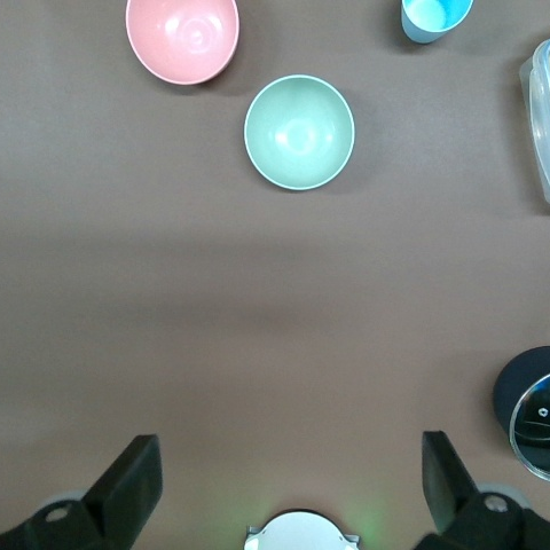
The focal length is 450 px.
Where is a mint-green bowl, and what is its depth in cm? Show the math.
Location: (300, 128)
Edge pixels: (299, 75), (299, 189)
Apparent size = 189 - 75 = 114 px
True size ~ 14.0 cm
Depth = focal length * true size / apparent size = 450 * 14.0 / 114 = 55.3 cm
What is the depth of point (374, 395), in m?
0.673
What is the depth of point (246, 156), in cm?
60.3
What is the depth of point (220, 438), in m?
0.699
